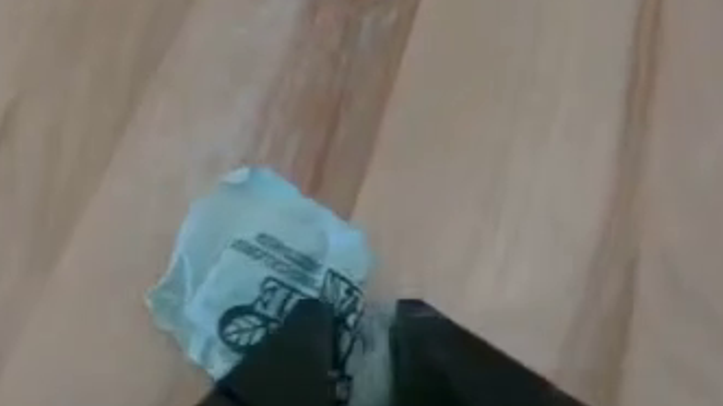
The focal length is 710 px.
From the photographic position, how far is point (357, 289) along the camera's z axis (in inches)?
3.98

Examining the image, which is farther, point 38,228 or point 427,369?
point 38,228

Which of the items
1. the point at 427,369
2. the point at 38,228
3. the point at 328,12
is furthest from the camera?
the point at 328,12

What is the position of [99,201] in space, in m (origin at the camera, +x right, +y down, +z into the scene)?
(-0.042, 0.000, 0.110)

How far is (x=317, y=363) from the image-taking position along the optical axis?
0.268ft

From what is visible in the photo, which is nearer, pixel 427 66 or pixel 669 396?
pixel 669 396

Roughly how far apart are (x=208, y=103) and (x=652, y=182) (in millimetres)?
73

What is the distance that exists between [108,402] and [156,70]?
59mm

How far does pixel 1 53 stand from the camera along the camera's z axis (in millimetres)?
126

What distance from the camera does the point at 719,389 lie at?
4.03 inches

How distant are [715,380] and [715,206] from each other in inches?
1.10

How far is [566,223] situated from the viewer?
0.374 ft

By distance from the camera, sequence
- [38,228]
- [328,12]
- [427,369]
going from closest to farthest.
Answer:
[427,369]
[38,228]
[328,12]

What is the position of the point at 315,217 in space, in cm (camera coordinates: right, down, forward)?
(-0.7, 0.2, 10.5)

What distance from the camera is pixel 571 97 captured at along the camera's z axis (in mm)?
125

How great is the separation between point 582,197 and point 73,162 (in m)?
0.08

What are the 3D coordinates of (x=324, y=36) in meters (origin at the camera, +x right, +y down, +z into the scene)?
(-0.007, -0.030, 0.127)

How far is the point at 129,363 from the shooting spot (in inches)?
3.87

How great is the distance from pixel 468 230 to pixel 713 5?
2.62 inches

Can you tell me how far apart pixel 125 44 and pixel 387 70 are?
0.05 m

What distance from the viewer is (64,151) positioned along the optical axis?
0.12 m

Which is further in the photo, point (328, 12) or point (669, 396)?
point (328, 12)

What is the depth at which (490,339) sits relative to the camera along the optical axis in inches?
4.14
